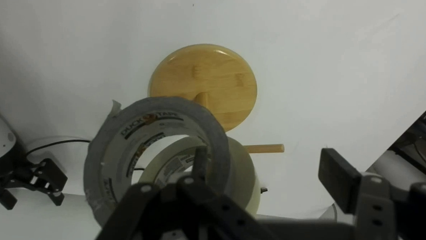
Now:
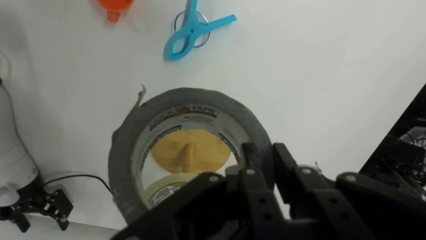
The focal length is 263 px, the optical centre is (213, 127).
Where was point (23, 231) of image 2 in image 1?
[9, 208]
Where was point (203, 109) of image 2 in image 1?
moved
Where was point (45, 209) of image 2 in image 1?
[31, 182]
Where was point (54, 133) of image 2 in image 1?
[32, 87]
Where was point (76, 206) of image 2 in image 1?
[71, 177]
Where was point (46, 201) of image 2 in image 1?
[32, 173]
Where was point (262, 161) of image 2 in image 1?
on the gripper
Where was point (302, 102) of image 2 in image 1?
[364, 38]
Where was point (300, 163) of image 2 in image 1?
[345, 118]
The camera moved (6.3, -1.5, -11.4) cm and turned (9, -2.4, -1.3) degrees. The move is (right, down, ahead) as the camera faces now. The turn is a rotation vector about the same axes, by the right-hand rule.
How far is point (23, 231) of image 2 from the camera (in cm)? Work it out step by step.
Match in image 1: (9, 208)
Lens distortion: small
With the camera's turn undone = (9, 208) rotated by (-9, 2.4, 1.3) degrees = (12, 248)
Disparity in y = 248 - 231 = 17 px
Pixels from centre = 248 - 127 = 121 px
Depth = (focal length × move down - pixels from centre × move ahead) / disparity = (263 × (-1.5) - 121 × (-11.4)) / 17 = (-394.5 - (-1379.4)) / 17 = 984.9 / 17 = 57.9 cm
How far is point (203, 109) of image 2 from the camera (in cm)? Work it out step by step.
Match in image 1: it moved, so can't triangulate
Estimated depth ≈ 17.3 cm
